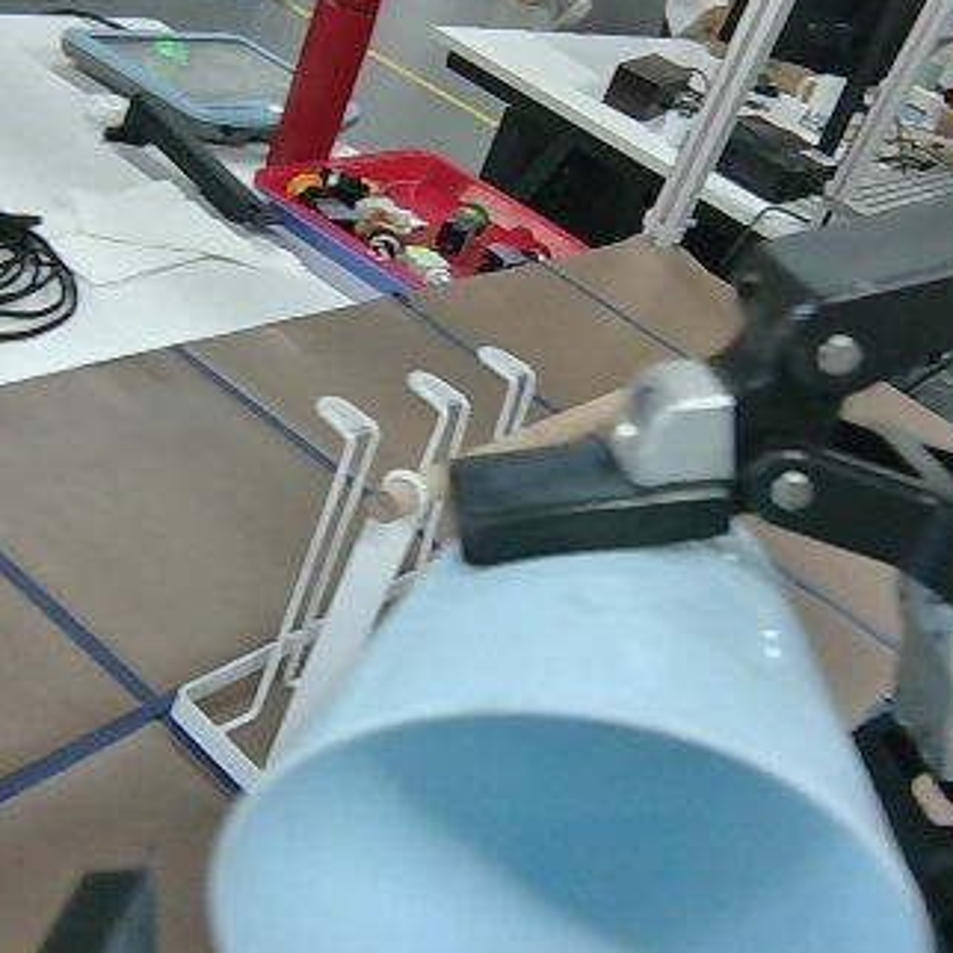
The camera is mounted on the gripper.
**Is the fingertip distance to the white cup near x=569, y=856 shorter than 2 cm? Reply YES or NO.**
NO

